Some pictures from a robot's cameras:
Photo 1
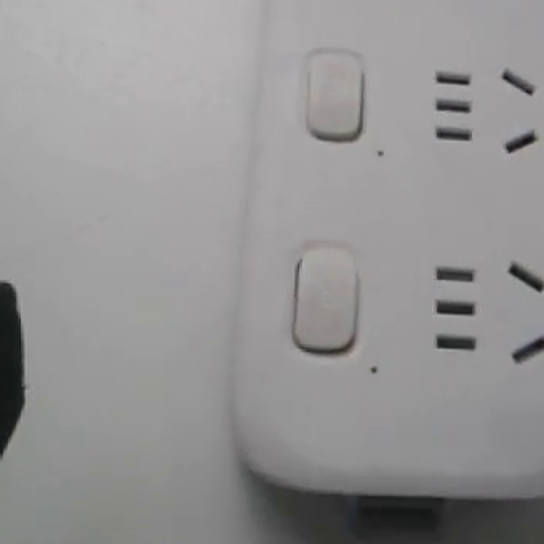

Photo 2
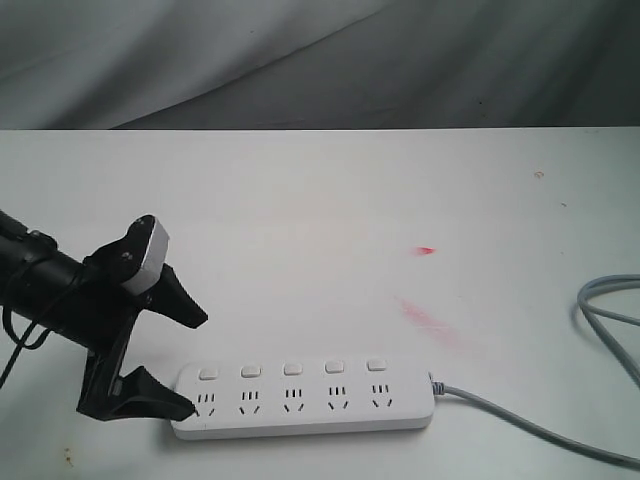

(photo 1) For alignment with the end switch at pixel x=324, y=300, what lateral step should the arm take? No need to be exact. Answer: 5 mm to the left
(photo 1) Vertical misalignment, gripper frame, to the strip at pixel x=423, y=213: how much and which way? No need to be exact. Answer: 7 mm up
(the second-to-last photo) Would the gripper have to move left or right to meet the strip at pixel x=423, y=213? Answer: right
